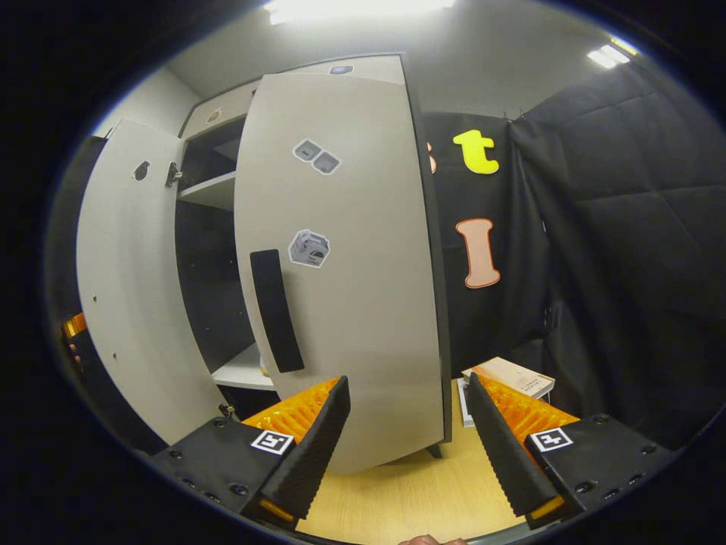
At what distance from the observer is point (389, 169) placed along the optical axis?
0.30 metres

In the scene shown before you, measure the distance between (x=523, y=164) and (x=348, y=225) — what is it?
3.364 feet

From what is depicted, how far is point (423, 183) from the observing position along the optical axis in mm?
317

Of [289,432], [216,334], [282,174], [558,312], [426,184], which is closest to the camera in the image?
[289,432]

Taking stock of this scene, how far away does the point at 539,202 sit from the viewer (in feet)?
2.53

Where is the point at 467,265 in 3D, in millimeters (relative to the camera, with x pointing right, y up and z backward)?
(405, 33, -872)

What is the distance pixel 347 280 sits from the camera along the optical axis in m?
0.30

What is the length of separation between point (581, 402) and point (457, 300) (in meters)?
0.78

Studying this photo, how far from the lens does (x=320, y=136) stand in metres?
0.27

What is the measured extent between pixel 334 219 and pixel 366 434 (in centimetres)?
38.0

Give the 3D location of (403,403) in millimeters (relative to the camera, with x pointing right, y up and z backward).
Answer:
(56, -239, -332)

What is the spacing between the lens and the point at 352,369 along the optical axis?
30.7 centimetres

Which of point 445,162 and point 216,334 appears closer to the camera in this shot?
point 216,334

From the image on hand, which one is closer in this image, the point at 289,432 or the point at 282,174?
the point at 289,432

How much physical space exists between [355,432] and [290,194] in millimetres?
406

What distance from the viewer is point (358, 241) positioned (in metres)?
0.30

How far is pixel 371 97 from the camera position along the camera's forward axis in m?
0.29

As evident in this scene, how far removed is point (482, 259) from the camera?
87.1cm

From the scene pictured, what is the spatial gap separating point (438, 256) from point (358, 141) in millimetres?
222

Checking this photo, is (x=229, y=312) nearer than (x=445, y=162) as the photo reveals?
Yes

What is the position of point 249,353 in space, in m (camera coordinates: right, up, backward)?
(-0.312, -0.233, -0.555)

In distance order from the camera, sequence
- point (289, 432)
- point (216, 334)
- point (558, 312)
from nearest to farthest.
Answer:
point (289, 432)
point (216, 334)
point (558, 312)

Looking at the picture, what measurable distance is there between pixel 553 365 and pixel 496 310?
1.320ft
